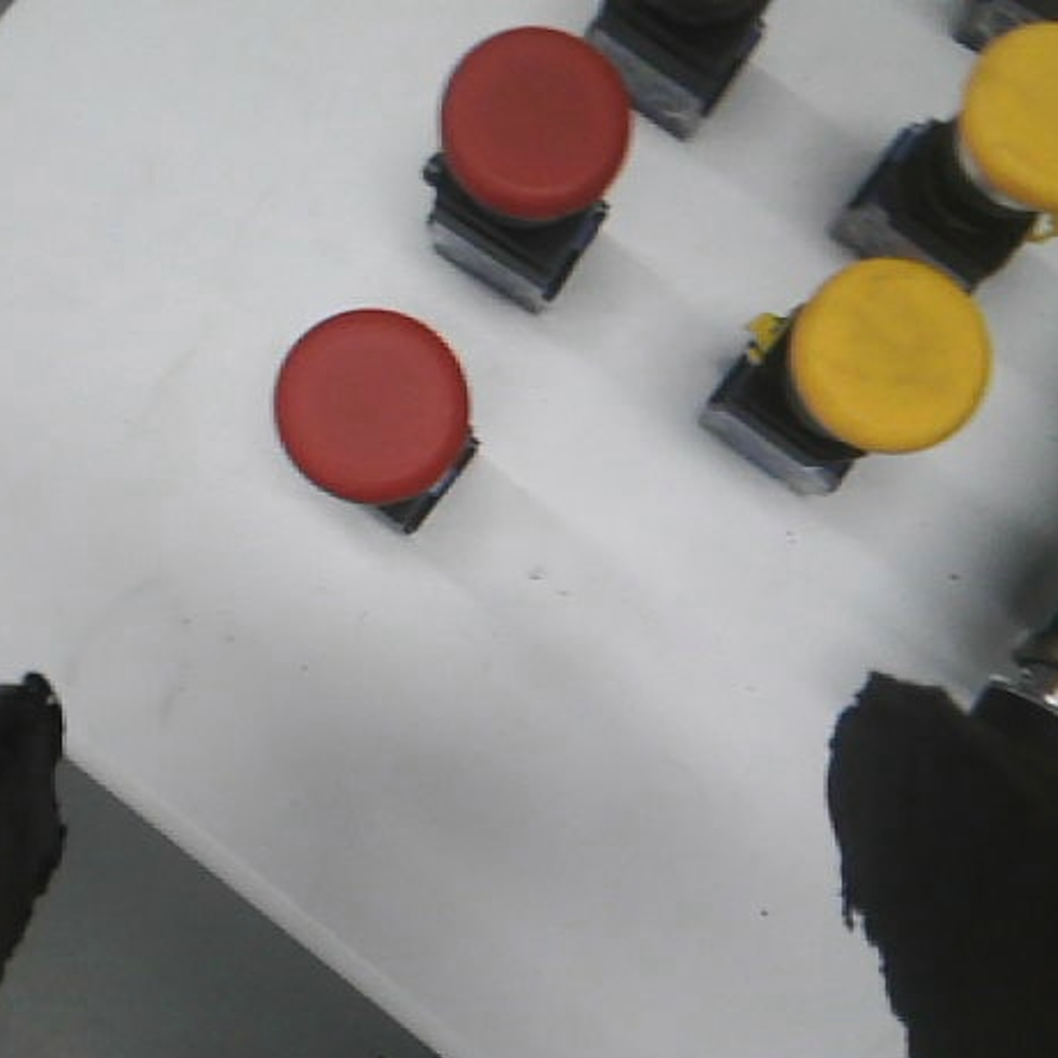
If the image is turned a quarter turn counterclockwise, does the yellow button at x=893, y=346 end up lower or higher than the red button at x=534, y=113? Higher.
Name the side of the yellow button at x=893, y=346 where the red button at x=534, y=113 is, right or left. Left.
